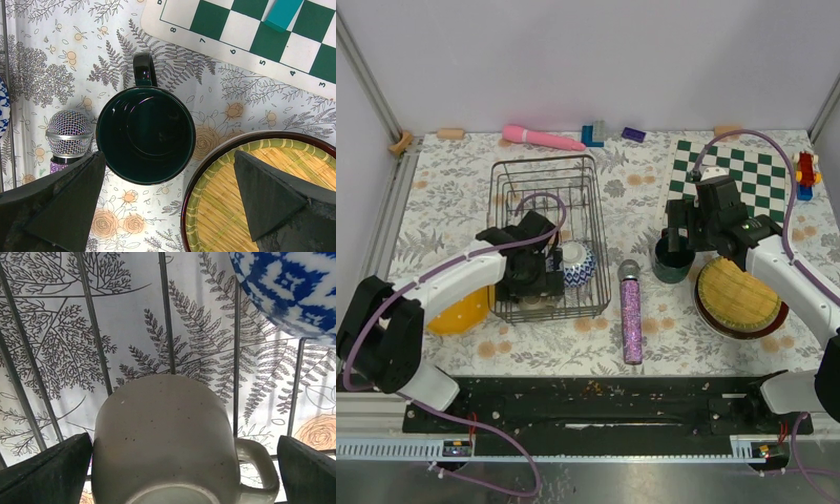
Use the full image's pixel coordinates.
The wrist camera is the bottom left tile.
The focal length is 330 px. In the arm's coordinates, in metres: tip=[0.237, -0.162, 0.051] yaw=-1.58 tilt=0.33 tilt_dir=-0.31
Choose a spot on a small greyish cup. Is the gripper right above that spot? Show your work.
Small greyish cup: pixel (167, 458)
Where the gripper would land: (181, 441)
Gap right in the image ≈ -0.007 m
Gap up in the image ≈ 0.018 m, ignoring height (the point only appears below the landing spot because of the viewpoint)
Image right, in the arm's axes = (cos(yaw), sin(yaw)) = (cos(-1.58), sin(-1.58)) = (-0.009, -1.000)
Image up, in the arm's axes = (-sin(yaw), cos(yaw)) = (1.000, -0.009)
Move = gap right · image right + gap up · image up = -0.007 · (-0.009, -1.000) + 0.018 · (1.000, -0.009) = (0.018, 0.007) m
New position = tip + move = (0.237, -0.162) + (0.018, 0.007) = (0.255, -0.155) m
Length of the move = √(0.018² + 0.007²) = 0.019 m
Lined up (within 0.02 m)? 0.019 < 0.02, so yes
